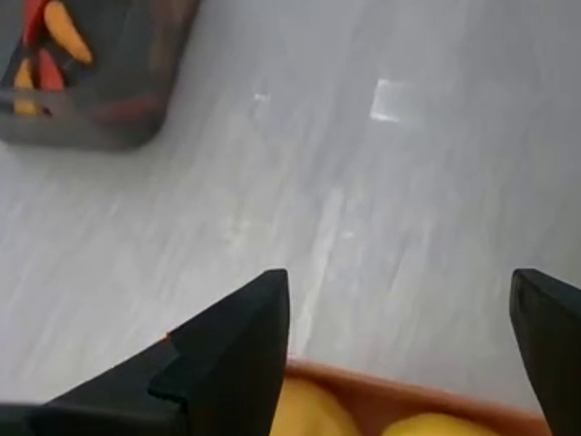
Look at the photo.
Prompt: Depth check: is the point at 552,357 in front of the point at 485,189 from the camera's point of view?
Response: yes

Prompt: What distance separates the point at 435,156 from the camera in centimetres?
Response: 31.8

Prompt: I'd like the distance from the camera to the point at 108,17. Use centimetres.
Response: 39.2

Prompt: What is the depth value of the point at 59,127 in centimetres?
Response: 32.4

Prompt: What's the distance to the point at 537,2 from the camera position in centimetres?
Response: 34.6

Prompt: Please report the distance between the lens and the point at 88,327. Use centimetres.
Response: 31.6

